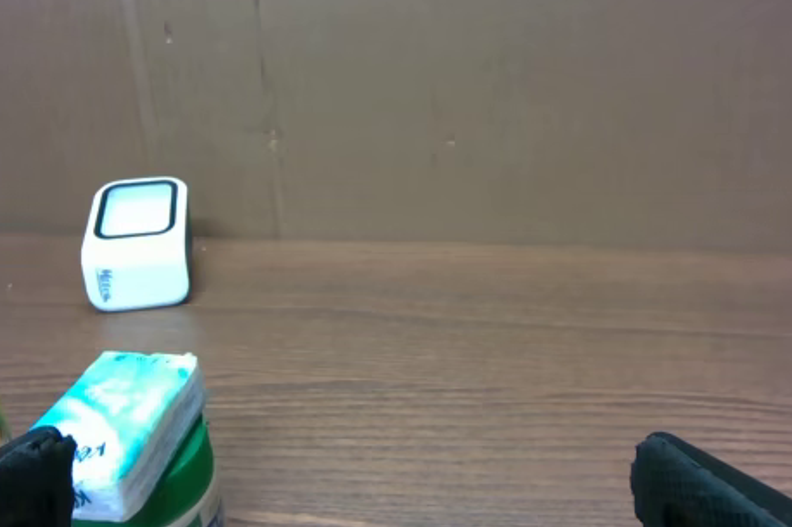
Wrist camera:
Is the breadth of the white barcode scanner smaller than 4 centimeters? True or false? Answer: false
